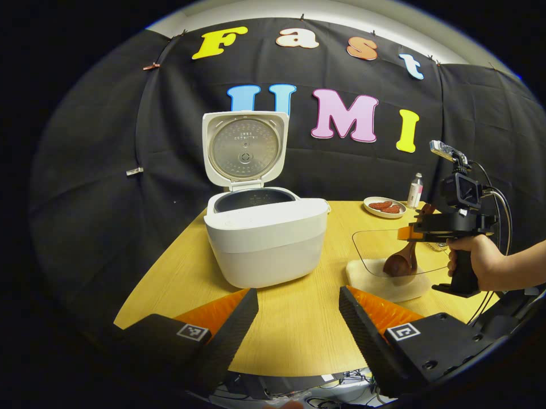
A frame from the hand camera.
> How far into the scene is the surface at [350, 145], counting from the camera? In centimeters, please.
about 79.0 centimeters
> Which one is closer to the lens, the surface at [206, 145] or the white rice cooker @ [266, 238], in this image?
the white rice cooker @ [266, 238]
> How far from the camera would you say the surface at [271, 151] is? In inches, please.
about 20.5 inches
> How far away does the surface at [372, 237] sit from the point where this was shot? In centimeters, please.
about 52.0 centimeters
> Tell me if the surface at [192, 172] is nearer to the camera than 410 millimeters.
no
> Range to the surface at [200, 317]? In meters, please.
about 0.091 meters
